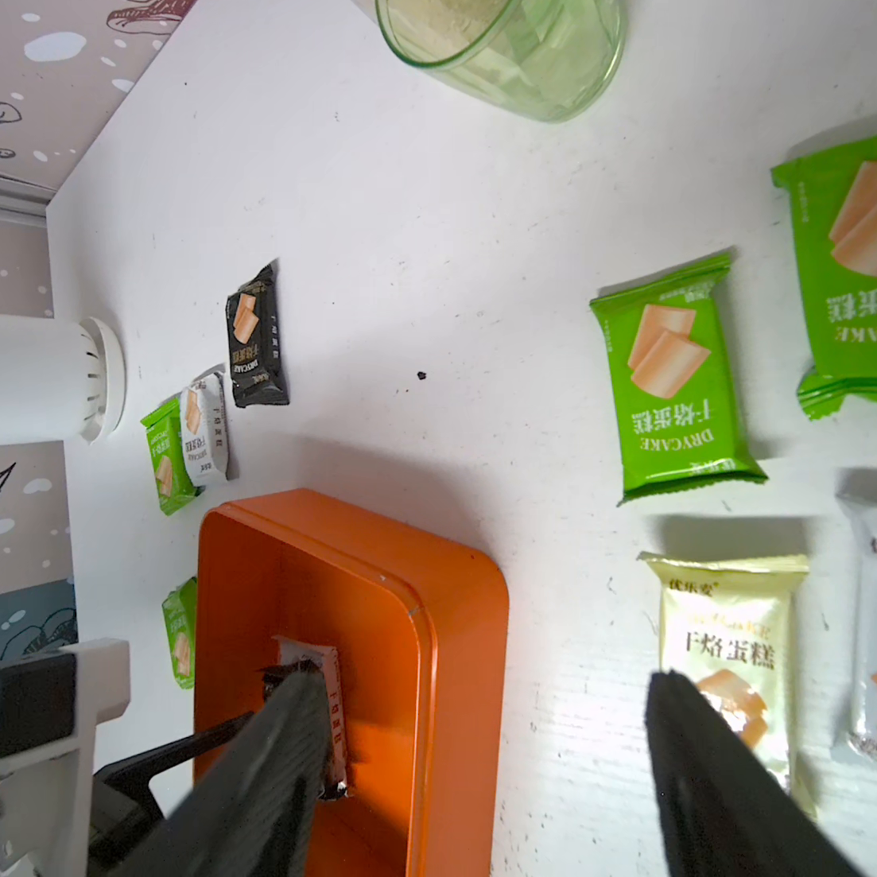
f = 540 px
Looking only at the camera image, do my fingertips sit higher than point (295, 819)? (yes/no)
Yes.
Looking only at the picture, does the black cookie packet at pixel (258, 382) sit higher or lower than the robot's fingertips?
Higher.
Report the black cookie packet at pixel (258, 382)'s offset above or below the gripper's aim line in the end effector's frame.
Down 0.067 m.
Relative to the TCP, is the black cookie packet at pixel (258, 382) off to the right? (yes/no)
No.
